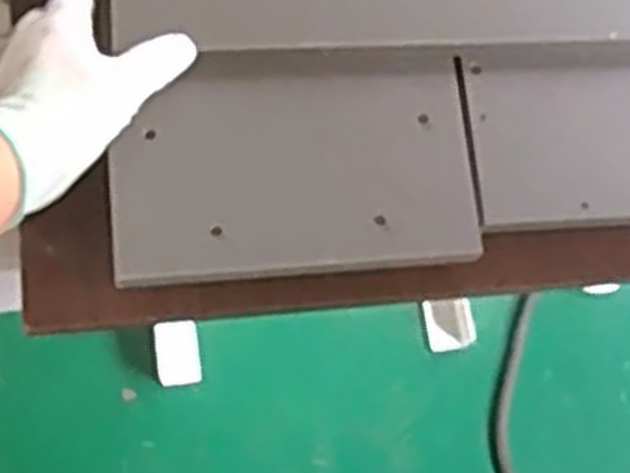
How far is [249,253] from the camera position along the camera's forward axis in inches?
24.91

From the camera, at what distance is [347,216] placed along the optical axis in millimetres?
644

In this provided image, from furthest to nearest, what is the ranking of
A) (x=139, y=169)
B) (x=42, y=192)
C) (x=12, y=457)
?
(x=12, y=457), (x=139, y=169), (x=42, y=192)

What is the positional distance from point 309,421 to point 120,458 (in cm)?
25.0

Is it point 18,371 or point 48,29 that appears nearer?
point 48,29

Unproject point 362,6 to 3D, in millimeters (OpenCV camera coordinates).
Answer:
(35, -168, 801)

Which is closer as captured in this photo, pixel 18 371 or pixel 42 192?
pixel 42 192

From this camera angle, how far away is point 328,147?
658mm

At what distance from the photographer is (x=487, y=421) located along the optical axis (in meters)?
1.49

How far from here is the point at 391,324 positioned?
148.4 cm

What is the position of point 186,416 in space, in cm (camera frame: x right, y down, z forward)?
(-16.8, 23.5, 142.5)

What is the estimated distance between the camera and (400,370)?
1479mm

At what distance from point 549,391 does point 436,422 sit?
0.17 m

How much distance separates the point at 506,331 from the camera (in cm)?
151.5

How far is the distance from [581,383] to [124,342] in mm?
631

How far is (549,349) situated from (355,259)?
94.7 cm

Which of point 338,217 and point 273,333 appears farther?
point 273,333

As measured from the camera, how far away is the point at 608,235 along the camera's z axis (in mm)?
705

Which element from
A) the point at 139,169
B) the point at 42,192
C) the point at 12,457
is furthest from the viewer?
the point at 12,457

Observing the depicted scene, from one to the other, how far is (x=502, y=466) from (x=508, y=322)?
196 millimetres

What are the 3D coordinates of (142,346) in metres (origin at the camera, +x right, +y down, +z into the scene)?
(-0.226, 0.144, 1.430)

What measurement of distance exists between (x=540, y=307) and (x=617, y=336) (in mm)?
120

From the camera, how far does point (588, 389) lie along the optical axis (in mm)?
1523
